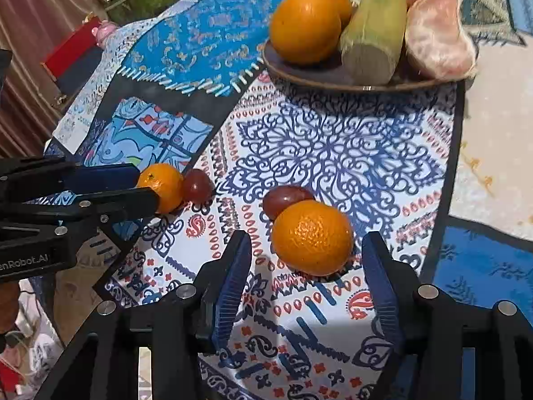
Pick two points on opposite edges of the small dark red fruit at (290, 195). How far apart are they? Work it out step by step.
True span: about 2.6 cm
Endpoints: (263, 209), (305, 188)
Apparent span = sqrt((305 - 263)^2 + (209 - 188)^2) = 47 px
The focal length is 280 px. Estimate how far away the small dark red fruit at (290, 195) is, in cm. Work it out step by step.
Depth = focal length * true span / apparent span = 280 * 2.6 / 47 = 15.5 cm
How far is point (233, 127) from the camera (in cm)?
20.2
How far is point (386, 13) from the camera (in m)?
0.150
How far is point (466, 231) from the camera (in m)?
0.127
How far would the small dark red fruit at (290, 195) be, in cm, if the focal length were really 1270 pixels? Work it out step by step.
Depth = focal length * true span / apparent span = 1270 * 2.6 / 47 = 70.3 cm
